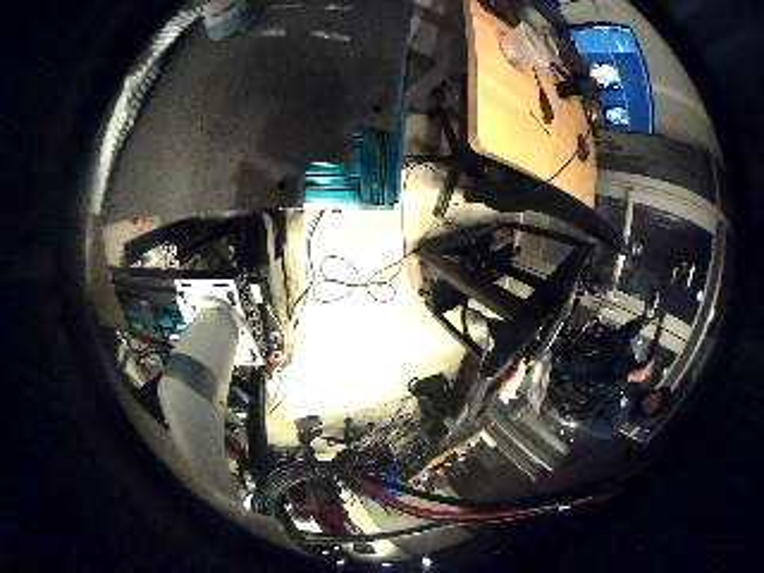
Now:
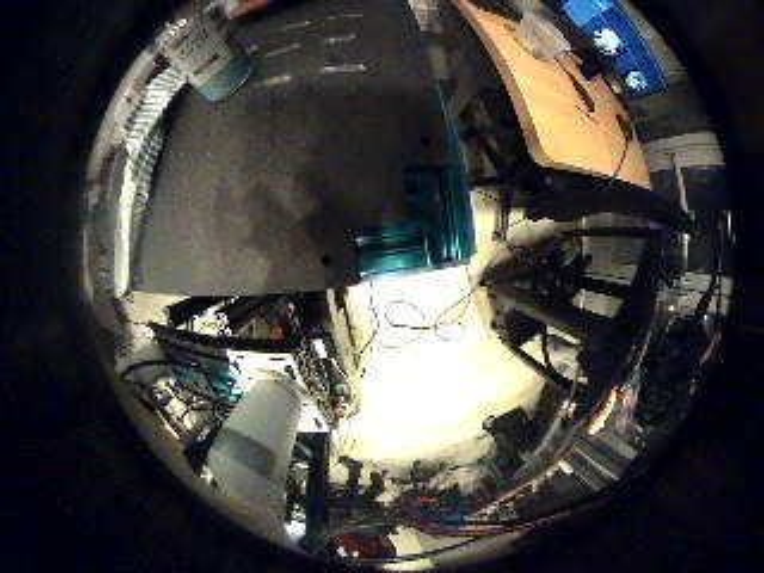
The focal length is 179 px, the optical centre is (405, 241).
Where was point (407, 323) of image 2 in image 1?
[341, 279]
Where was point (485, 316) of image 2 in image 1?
[414, 281]
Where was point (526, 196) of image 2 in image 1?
[471, 181]
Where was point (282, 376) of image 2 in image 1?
[224, 302]
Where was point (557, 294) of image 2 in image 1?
[481, 273]
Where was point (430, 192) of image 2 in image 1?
[372, 148]
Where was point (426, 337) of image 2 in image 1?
[357, 295]
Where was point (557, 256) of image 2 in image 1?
[488, 241]
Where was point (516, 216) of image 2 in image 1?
[458, 196]
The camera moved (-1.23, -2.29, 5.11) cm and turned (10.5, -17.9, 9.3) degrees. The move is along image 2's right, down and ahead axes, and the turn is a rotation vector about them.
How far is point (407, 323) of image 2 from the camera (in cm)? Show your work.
In image 1: (341, 279)
Lens distortion: small
With the camera's turn undone = (341, 279) rotated by (-10.5, 17.9, -9.3) degrees = (407, 318)
Shift in y = 318 − 323 = -5 px, too small to triangulate
Estimated depth ≈ 99.4 cm
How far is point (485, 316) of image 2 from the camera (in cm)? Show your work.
In image 1: (414, 281)
Lens distortion: too large to triangulate
Estimated depth ≈ 106.0 cm
